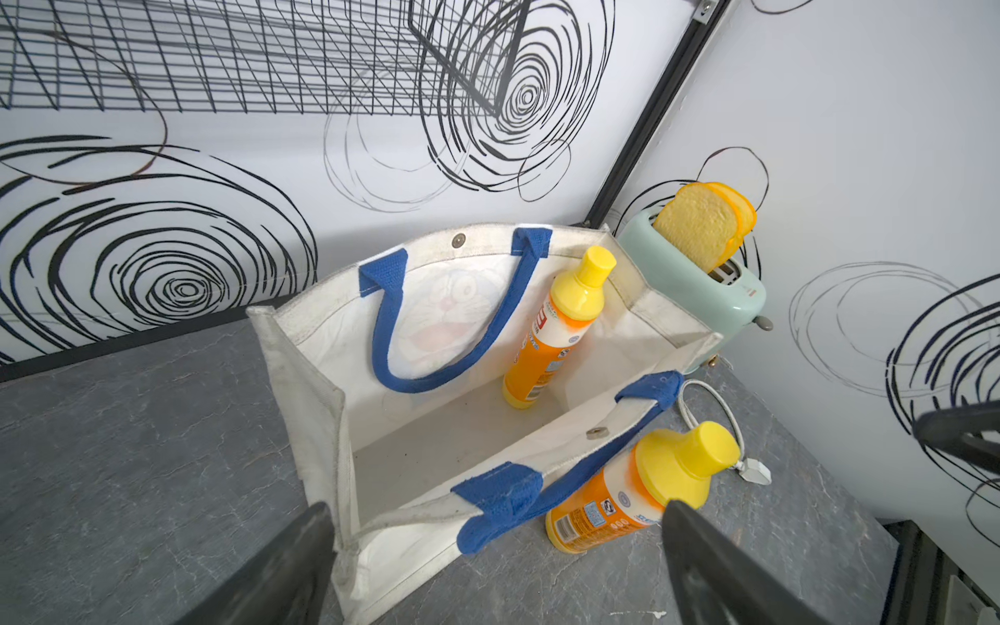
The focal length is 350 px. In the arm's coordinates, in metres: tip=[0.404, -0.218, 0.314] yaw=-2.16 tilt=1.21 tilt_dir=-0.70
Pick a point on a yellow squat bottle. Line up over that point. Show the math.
Yellow squat bottle: pixel (574, 302)
Going straight down, the gripper lands at: (402, 609)
Gap right in the image ~ 0.106 m
Gap up in the image ~ 0.198 m
Image right, in the arm's axes = (cos(yaw), sin(yaw)) = (cos(-2.16), sin(-2.16)) = (-0.556, -0.831)
Image up, in the arm's axes = (-sin(yaw), cos(yaw)) = (0.831, -0.556)
Move = gap right * image right + gap up * image up = 0.106 * (-0.556, -0.831) + 0.198 * (0.831, -0.556) = (0.106, -0.198) m
New position = tip + move = (0.404, -0.218) + (0.106, -0.198) = (0.510, -0.416) m
Length of the move = sqrt(0.106**2 + (-0.198)**2) = 0.225 m
Lined up already (within 0.02 m)? 0.225 >= 0.02, so no
